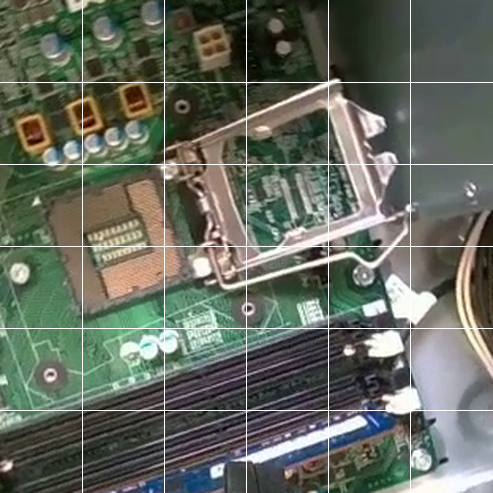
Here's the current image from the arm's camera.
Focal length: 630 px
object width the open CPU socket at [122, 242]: 4.0 cm
